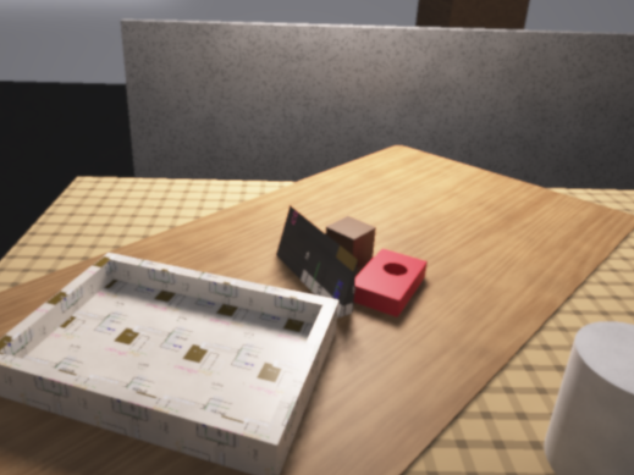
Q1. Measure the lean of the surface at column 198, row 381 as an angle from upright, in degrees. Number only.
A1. 90

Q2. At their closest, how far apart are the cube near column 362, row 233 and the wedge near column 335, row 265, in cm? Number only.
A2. 2.5

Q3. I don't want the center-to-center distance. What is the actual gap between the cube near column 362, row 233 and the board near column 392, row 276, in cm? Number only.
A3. 1.0

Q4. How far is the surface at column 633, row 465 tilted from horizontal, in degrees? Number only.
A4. 90

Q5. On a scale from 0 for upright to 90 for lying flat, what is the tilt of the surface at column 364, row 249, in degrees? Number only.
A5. 0

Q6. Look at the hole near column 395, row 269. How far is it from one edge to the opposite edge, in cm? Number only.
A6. 2.1

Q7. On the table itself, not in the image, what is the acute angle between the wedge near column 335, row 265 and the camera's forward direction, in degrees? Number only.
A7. 33

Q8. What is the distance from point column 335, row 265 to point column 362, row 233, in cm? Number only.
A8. 6.2

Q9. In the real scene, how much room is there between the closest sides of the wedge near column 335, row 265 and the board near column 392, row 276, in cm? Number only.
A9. 0.7

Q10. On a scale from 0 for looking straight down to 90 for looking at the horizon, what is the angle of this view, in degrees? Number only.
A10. 61

